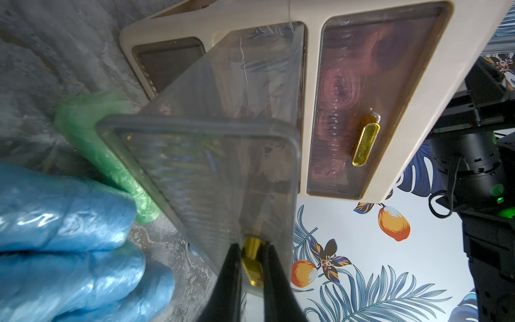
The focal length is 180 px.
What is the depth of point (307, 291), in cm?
55.1
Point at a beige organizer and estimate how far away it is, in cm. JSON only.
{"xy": [390, 55], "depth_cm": 11.4}
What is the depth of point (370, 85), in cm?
12.9
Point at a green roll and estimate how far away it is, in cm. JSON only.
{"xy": [79, 112], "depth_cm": 10.3}
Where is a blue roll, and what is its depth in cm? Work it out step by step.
Position in the image: (65, 213)
Edges: (67, 250), (68, 177)
Apparent size = √((68 - 67)² + (250 - 177)²) = 73 px
Actual size ≈ 3.9 cm
Distance = focal length · actual size / apparent size = 180 · 3.9 / 73 = 9.6 cm
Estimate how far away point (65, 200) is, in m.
0.095
